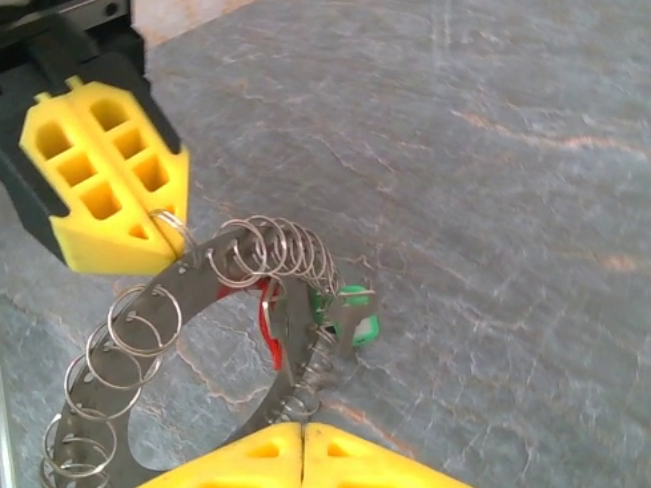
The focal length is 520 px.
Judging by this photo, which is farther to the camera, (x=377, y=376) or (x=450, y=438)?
(x=377, y=376)

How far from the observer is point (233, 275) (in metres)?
0.177

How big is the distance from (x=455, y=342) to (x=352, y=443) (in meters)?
0.225

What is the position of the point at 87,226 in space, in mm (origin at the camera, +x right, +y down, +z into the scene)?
(-72, -5, 155)

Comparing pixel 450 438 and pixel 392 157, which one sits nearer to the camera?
pixel 450 438

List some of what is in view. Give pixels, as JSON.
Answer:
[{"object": "red key", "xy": [276, 350]}, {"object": "green key", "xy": [352, 321]}]

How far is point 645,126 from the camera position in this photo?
1.250ft

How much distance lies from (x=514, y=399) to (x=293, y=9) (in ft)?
1.709

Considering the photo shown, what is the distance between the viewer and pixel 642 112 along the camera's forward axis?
391 mm

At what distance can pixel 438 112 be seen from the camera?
0.437 m

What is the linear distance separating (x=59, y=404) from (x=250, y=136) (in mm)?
266

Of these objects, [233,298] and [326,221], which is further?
[326,221]

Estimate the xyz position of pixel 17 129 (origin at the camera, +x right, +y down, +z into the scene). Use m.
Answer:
(-0.093, -0.035, 0.153)

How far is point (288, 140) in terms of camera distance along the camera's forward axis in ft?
1.473

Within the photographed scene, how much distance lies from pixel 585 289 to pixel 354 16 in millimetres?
409

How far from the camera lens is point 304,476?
2.76 inches

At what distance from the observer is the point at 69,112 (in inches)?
6.30

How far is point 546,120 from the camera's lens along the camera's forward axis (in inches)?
15.97
